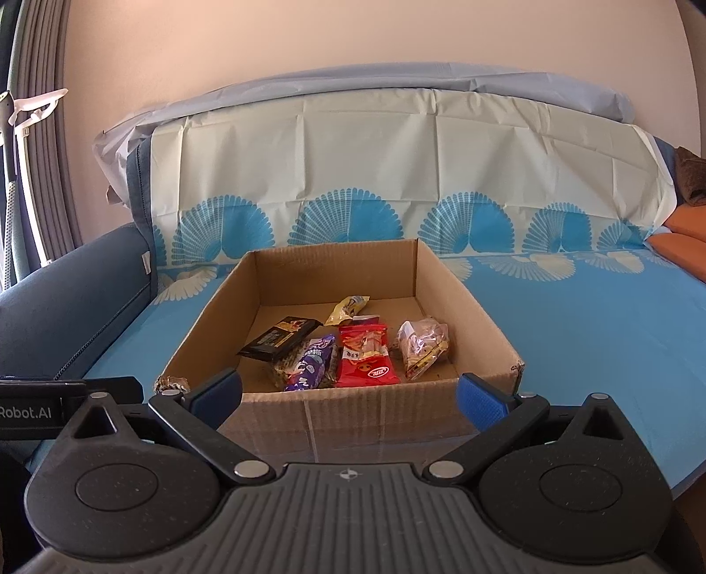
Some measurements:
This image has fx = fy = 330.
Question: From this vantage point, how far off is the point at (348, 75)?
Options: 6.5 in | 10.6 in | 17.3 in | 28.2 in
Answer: 28.2 in

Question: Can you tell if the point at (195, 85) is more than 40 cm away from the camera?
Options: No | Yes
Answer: Yes

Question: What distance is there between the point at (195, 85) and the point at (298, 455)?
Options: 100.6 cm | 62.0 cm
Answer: 100.6 cm

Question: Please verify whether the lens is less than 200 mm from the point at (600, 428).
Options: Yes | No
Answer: Yes

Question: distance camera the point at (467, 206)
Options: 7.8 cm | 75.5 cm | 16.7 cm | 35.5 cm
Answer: 75.5 cm

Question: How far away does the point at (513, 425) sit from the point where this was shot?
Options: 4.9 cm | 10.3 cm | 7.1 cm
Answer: 7.1 cm

